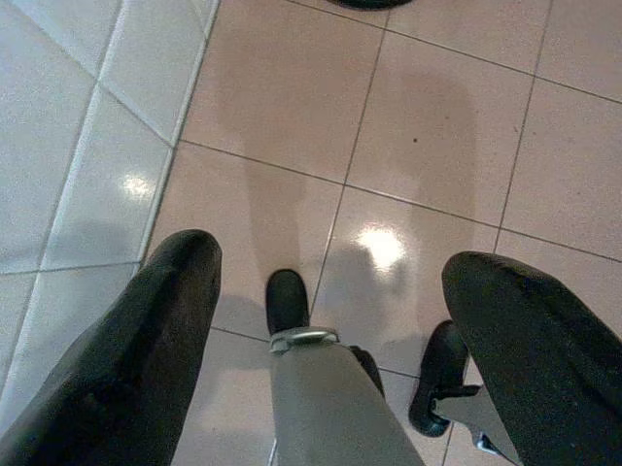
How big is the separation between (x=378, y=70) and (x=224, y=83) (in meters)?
0.253

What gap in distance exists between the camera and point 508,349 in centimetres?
7.7

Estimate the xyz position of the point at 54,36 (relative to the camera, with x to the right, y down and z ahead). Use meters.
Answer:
(-0.211, -0.159, 0.318)

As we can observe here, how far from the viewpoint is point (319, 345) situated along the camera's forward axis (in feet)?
1.056

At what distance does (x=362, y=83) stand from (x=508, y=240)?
36.3 cm

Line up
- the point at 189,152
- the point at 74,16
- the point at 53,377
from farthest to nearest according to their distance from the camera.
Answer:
the point at 189,152
the point at 74,16
the point at 53,377

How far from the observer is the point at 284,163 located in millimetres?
646

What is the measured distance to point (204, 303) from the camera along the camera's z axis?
0.087 m

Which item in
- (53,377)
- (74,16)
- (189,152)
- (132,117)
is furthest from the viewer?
(189,152)

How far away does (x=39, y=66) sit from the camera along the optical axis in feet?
1.018

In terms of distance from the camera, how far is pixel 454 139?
66.7 centimetres

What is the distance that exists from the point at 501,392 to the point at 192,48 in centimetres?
63.4

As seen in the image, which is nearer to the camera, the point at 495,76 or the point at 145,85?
the point at 145,85

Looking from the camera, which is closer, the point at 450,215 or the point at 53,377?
the point at 53,377

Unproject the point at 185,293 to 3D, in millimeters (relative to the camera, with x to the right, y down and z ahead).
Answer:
(-24, 11, 74)

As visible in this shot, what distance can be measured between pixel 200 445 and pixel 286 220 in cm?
38.7

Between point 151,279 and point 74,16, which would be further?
point 74,16

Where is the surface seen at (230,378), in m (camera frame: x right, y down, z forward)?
(-0.139, 0.239, 0.646)

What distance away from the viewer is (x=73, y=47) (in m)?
0.339

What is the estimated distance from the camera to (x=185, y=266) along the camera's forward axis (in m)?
0.079

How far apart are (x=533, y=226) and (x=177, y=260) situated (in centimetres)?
71.7

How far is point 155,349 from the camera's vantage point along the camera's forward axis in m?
0.061

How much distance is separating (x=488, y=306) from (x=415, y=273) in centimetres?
59.4
